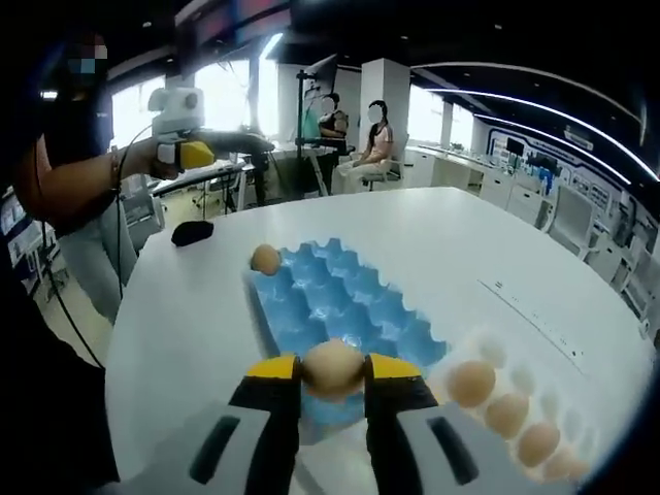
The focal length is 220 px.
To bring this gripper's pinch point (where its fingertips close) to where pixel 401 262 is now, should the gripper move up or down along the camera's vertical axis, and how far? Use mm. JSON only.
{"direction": "up", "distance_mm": 41}

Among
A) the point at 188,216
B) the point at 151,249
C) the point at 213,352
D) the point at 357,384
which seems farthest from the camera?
the point at 188,216

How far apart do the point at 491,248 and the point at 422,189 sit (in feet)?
1.400

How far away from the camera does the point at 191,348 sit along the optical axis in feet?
0.613

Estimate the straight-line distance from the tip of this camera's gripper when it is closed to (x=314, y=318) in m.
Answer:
0.070

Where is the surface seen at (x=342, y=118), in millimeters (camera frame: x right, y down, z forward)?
(119, -1595, 2196)

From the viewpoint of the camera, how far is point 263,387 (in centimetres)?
7.2

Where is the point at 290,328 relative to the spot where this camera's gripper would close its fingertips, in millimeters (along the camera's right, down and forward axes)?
(-51, 16, 66)

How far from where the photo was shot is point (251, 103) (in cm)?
52.5

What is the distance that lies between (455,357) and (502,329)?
0.425 feet

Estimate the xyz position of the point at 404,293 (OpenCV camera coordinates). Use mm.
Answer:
(98, 54, 280)

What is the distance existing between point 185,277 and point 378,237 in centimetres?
35.4

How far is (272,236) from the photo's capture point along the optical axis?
40.2 cm

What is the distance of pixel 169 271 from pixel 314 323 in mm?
284

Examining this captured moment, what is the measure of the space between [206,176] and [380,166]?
5.886 feet

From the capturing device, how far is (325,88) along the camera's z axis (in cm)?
125.0

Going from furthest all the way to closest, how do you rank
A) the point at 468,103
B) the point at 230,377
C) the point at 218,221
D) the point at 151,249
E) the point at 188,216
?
the point at 468,103 → the point at 188,216 → the point at 218,221 → the point at 151,249 → the point at 230,377

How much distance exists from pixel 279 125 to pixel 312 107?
2.800 metres

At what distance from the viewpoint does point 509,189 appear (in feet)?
5.538

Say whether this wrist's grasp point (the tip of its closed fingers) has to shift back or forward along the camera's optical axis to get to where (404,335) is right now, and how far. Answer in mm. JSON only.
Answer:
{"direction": "forward", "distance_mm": 66}

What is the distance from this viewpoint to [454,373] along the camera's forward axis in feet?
0.455

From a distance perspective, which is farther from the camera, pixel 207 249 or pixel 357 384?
pixel 207 249

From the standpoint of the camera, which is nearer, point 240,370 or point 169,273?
point 240,370

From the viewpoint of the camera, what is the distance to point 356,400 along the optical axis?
13.6 cm

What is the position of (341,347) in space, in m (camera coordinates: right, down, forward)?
(0.005, 0.052, 0.111)

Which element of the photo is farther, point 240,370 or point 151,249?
point 151,249

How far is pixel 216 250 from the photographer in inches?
14.01
